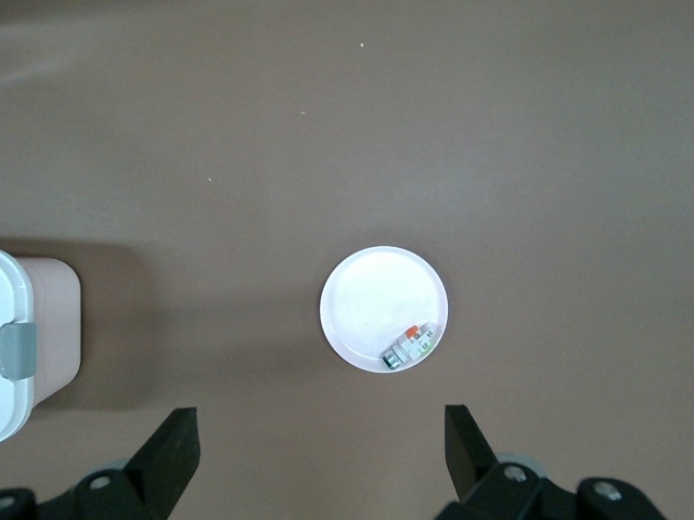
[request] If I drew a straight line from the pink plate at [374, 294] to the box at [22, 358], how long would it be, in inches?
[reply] 17.3 inches
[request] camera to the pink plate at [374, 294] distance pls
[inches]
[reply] 24.3 inches
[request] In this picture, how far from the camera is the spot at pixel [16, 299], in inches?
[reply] 19.0 inches
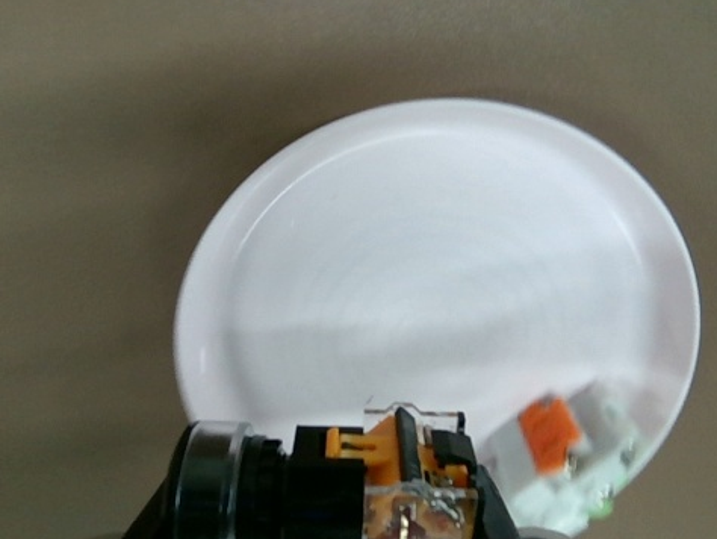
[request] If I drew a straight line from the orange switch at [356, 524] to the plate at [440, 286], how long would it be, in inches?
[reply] 4.3 inches
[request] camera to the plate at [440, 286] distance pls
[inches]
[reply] 8.4 inches
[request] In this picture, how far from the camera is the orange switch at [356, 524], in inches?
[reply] 4.6 inches
